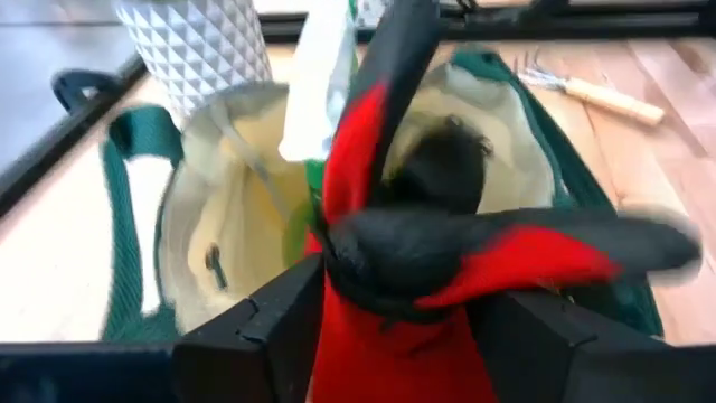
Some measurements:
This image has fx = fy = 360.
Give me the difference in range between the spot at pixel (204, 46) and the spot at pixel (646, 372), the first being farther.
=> 30 cm
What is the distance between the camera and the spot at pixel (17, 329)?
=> 26 cm
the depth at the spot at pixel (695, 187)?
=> 29 cm
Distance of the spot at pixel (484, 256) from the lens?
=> 8 cm
